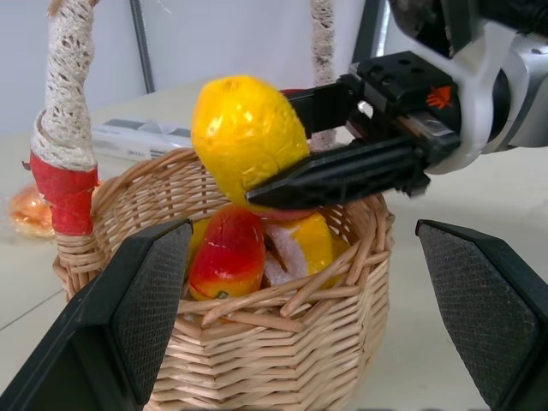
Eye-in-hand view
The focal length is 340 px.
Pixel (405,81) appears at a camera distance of 14.5 centimetres.
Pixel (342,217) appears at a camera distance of 25.7 centimetres.
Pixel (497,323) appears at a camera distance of 6.7 centimetres.
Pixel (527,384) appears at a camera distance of 6.0 centimetres.
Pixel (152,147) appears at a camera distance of 44.9 centimetres.
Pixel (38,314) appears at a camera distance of 25.6 centimetres.
